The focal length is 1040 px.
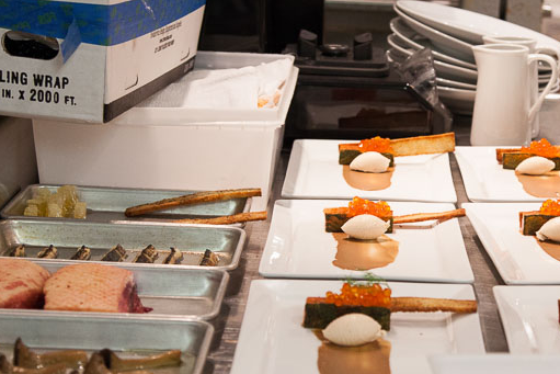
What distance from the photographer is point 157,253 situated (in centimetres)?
155

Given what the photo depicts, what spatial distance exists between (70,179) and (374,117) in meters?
0.64

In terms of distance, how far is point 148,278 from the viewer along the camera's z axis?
4.67 ft

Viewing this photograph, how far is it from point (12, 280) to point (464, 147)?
41.6 inches

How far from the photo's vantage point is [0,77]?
161 cm

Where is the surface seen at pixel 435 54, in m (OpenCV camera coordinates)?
(0.35, -0.30, 2.36)

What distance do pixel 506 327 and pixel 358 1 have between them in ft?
6.63

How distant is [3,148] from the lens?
174cm

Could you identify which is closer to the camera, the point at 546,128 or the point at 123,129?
the point at 123,129

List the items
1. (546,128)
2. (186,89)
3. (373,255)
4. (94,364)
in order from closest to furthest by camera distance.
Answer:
(94,364) → (373,255) → (186,89) → (546,128)

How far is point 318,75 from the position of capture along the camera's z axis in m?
2.10

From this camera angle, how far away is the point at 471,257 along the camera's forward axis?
1.62 meters

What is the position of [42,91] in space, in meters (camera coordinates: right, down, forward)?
(-0.35, -0.14, 1.59)

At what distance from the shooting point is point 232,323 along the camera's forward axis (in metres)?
1.35

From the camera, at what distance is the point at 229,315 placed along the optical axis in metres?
1.38

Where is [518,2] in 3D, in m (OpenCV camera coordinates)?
(0.65, -0.50, 2.82)

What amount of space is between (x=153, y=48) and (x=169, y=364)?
0.70 m

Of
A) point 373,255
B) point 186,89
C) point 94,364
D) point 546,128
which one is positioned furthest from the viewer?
point 546,128

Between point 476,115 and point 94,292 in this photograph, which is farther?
point 476,115

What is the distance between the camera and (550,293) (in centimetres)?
141

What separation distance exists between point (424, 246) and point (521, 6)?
1.41 m

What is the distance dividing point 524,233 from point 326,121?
60 centimetres

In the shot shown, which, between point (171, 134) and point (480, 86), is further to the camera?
point (480, 86)
